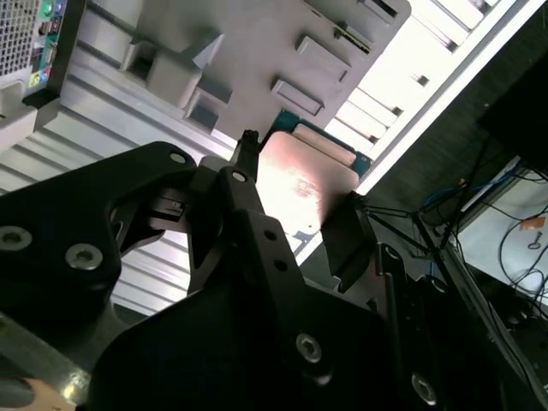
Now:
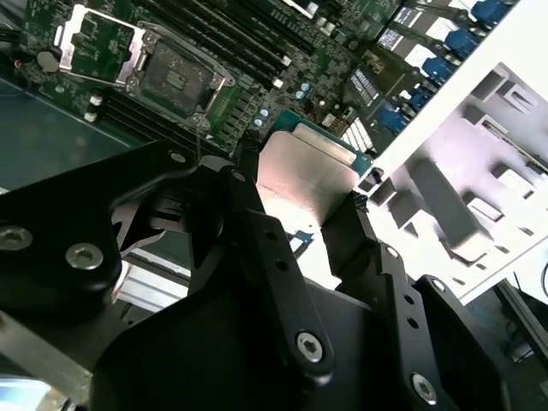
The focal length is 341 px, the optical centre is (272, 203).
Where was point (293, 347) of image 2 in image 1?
on the gripper
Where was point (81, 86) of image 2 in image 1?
out of view
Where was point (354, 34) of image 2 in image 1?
out of view
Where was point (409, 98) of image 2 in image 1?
out of view
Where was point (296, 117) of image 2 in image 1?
moved
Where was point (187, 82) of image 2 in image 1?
out of view
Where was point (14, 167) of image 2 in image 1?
out of view
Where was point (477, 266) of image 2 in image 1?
hidden
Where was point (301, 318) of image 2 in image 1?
on the gripper
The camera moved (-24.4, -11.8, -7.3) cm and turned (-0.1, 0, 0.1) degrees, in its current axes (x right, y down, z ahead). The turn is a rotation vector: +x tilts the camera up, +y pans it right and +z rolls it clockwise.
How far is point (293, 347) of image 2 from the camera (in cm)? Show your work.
In image 1: it moves with the camera, so can't triangulate
Estimated depth ≈ 6.0 cm
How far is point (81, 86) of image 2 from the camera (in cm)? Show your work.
In image 1: out of view, so can't triangulate
Estimated depth ≈ 34.6 cm
